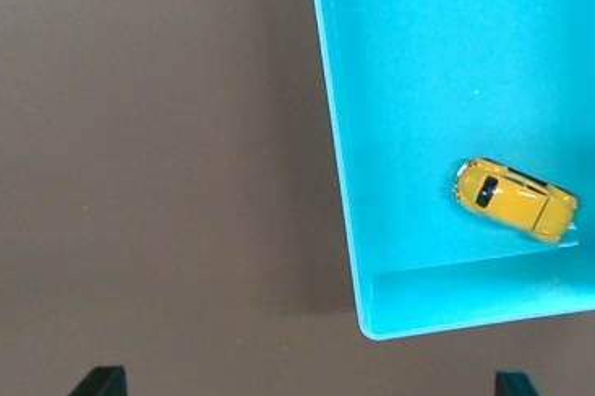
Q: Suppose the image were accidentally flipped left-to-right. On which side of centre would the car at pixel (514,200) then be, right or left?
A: left
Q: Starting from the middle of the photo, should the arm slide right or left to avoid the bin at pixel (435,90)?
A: left
